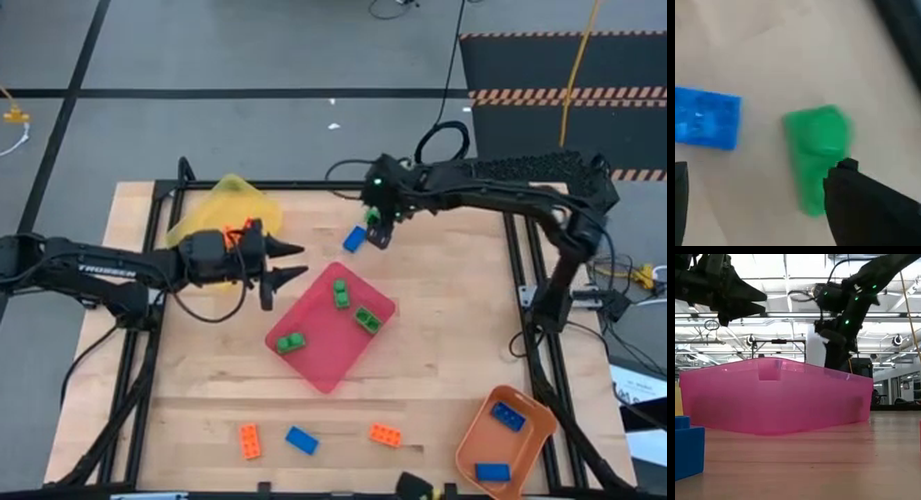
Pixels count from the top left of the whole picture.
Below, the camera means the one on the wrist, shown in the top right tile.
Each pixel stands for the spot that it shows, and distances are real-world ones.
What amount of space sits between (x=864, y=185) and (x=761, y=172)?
0.125 meters

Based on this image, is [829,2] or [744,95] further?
[829,2]

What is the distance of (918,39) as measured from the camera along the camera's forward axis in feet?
0.764

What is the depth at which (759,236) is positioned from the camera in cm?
20.4

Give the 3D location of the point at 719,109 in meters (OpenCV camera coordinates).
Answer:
(-0.045, -0.008, 0.185)

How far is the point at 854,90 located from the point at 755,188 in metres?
0.092

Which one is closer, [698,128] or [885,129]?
[698,128]

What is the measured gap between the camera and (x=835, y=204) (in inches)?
3.91

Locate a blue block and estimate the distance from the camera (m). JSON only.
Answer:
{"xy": [684, 116], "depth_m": 0.179}

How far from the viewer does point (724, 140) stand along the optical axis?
0.184 meters

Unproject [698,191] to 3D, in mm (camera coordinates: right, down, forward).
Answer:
(-61, 42, 197)

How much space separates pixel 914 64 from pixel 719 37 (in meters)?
0.129

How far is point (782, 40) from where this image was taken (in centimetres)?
22.3

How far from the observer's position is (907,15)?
0.763 ft

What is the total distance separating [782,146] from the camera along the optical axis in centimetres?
21.4

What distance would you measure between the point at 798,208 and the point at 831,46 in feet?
0.356

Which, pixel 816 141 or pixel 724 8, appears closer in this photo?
pixel 816 141

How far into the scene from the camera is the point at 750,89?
213 millimetres

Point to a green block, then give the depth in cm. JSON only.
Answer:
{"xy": [816, 152], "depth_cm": 19.2}
